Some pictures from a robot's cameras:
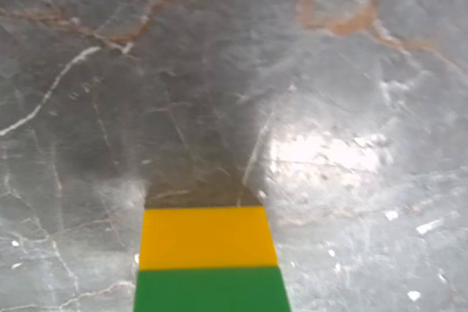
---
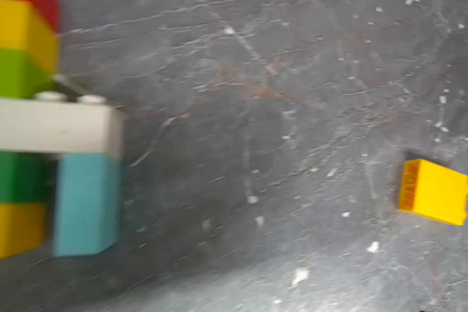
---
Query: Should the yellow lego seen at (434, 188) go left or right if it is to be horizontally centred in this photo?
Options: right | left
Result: left
